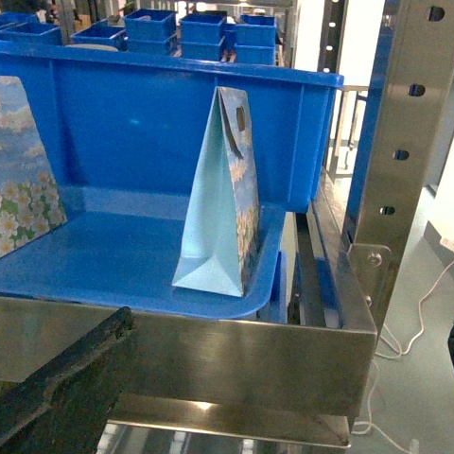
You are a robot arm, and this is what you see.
forward gap from the fingertips along the approach axis to the steel post (centimeters): 21.8
the flower gift bag camera range (centimeters): 34.4
the steel post lateral side vs the fingertips: right
